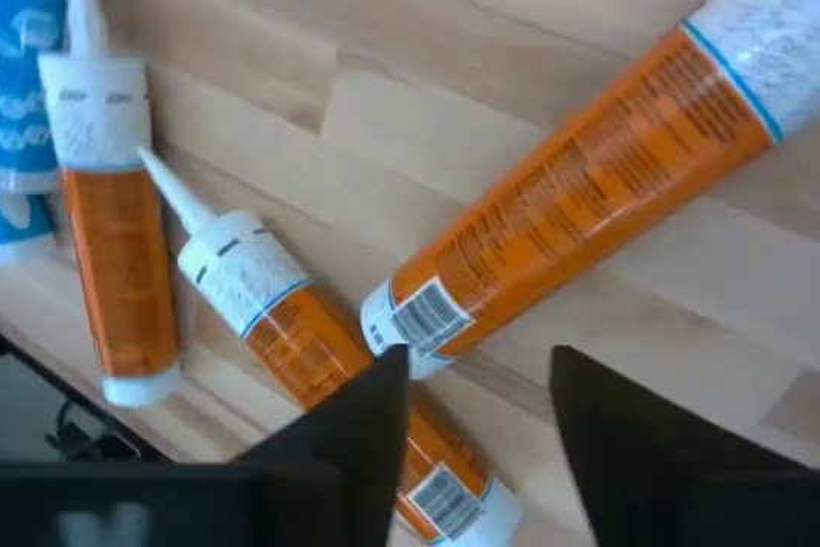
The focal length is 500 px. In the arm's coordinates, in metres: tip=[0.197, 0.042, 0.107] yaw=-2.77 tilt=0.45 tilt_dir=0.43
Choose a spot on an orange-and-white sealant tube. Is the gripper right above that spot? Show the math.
Orange-and-white sealant tube: at (761, 60)
Spot straight below the gripper: (557, 260)
Error right in the picture ≈ 0.047 m
Error up in the picture ≈ 0.062 m
Picture right, in the arm's axes = (cos(yaw), sin(yaw)) = (cos(-2.77), sin(-2.77)) = (-0.932, -0.363)
Picture up, in the arm's axes = (-sin(yaw), cos(yaw)) = (0.363, -0.932)
Move = error right * picture right + error up * picture up = 0.047 * (-0.932, -0.363) + 0.062 * (0.363, -0.932) = (-0.021, -0.075) m
New position = tip + move = (0.197, 0.042) + (-0.021, -0.075) = (0.176, -0.033) m
Distance to move = sqrt((-0.021)^2 + (-0.075)^2) = 0.078 m
Lined up (within 0.02 m)? 0.078 >= 0.02, so no
